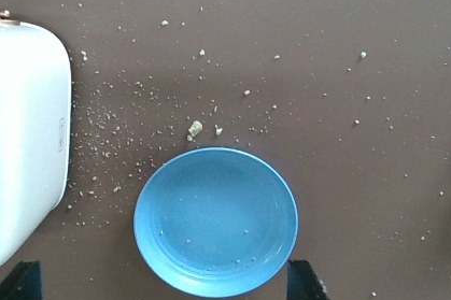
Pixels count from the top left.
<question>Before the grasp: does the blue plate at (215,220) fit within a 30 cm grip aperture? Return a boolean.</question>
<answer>True</answer>
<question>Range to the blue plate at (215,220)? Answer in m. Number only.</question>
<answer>0.522</answer>
